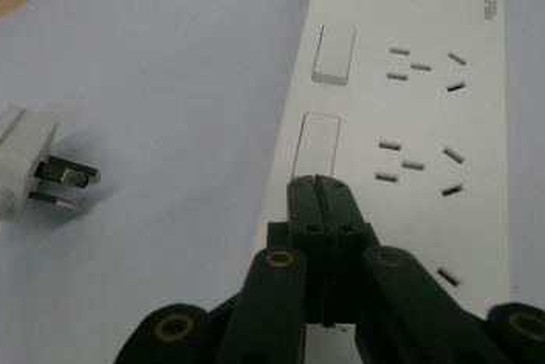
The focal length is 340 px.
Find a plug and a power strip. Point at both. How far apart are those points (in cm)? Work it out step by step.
Plug: pixel (13, 161), depth: about 11.3 cm
Power strip: pixel (392, 127), depth: about 12.8 cm
Gap in the image plane: about 13.4 cm
Depth gap = 12.8 - 11.3 = 1.5 cm
Total distance = sqrt(gap in the image plane^2 + depth gap^2) = sqrt(13.4^2 + 1.5^2) = 13.5 cm
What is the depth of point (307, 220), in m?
0.08
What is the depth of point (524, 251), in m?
0.14
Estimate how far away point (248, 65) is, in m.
0.17
